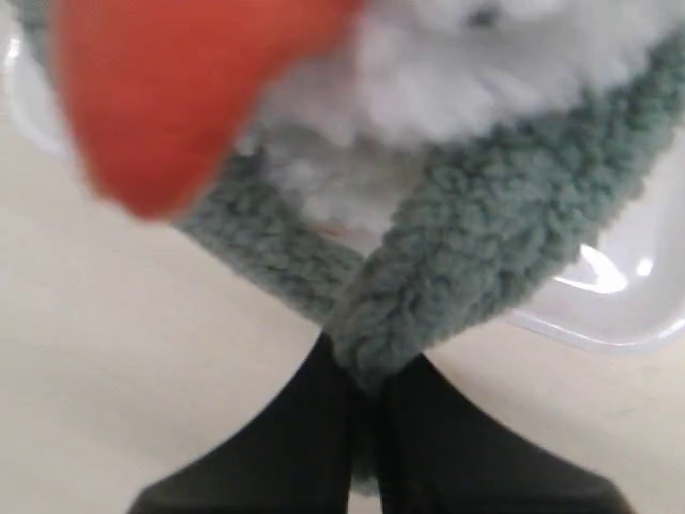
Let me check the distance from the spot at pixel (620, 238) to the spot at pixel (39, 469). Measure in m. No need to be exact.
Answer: 0.24 m
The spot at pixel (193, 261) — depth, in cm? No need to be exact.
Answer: 21 cm
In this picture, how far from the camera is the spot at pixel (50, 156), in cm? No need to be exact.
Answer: 21 cm
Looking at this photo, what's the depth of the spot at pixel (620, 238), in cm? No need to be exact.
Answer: 19 cm
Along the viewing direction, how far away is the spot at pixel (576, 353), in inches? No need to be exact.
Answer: 8 in
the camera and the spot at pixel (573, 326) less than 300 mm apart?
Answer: yes
